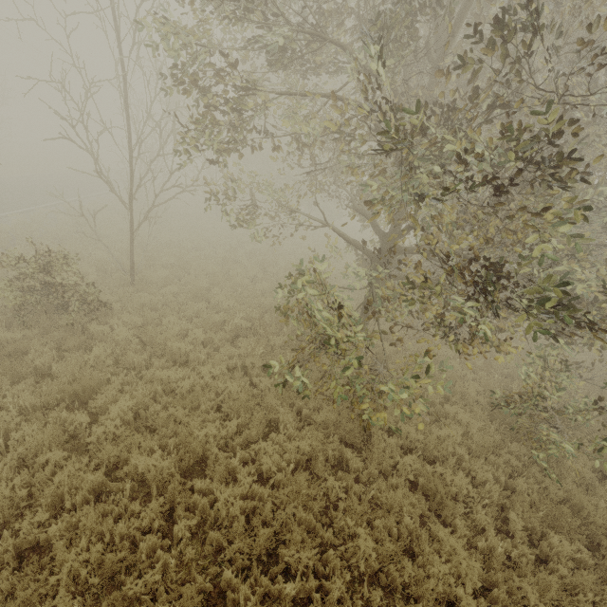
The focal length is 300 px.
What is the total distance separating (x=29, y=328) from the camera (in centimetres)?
798

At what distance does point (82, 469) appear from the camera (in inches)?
196

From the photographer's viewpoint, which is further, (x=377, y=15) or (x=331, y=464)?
(x=331, y=464)

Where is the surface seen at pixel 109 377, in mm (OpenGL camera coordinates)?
(-4736, -1818, -7410)

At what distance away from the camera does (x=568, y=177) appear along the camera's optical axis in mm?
3320

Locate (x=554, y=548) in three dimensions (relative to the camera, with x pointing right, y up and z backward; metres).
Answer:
(4.39, -4.29, -5.31)

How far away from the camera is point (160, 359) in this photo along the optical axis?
314 inches

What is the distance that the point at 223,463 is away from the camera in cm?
565

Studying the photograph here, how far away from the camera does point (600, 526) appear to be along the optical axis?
19.4ft

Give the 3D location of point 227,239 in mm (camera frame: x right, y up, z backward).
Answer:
(-4862, 4077, -19328)

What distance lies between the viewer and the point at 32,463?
5180mm

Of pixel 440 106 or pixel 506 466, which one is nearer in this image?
pixel 440 106

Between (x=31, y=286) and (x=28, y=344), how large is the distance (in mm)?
1889

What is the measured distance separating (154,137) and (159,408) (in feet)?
71.9

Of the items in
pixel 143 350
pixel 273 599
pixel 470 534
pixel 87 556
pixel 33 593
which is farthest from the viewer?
pixel 143 350

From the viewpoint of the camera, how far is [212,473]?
17.8 feet

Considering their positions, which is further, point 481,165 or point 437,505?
point 437,505

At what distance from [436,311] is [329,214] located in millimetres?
23038

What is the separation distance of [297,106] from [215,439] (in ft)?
22.1

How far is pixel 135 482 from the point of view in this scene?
206 inches

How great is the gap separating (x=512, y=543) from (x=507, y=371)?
616cm

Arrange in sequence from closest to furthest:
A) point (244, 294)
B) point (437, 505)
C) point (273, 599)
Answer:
1. point (273, 599)
2. point (437, 505)
3. point (244, 294)

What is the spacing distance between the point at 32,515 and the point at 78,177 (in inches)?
1307
